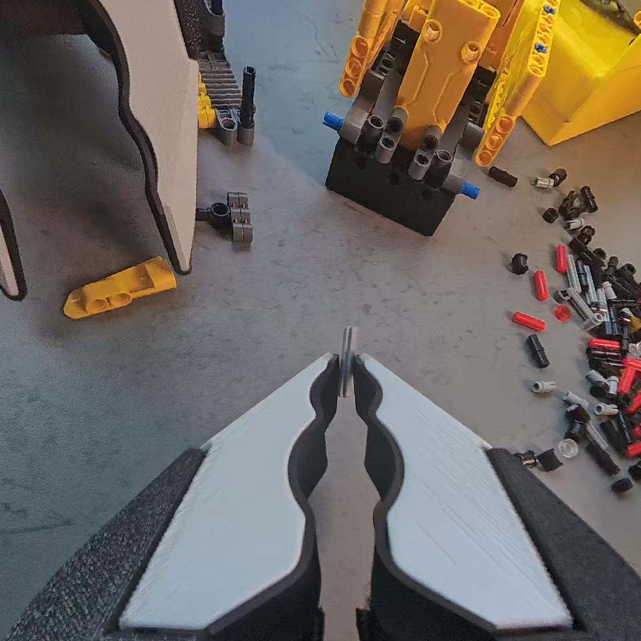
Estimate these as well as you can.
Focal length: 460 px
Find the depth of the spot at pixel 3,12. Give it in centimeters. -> The camera sees the spot at pixel 3,12 at a depth of 19.1 centimeters.
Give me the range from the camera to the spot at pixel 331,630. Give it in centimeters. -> The z-distance from the camera to the spot at pixel 331,630 is 13.2 centimeters.
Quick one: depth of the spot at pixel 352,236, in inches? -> Measured from the camera, the spot at pixel 352,236 is 8.8 inches away.
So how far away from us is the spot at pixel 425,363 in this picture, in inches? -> The estimated depth of the spot at pixel 425,363 from the camera is 7.7 inches.
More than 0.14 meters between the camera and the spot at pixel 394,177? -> yes
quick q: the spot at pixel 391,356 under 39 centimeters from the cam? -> yes
